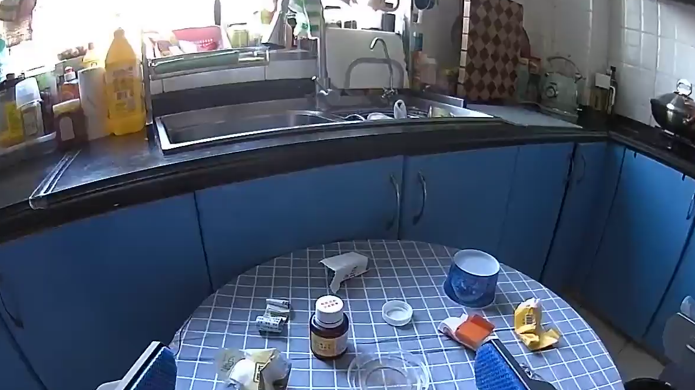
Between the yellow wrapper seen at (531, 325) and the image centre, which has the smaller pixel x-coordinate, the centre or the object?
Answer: the centre
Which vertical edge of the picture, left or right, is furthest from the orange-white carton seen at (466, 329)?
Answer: left
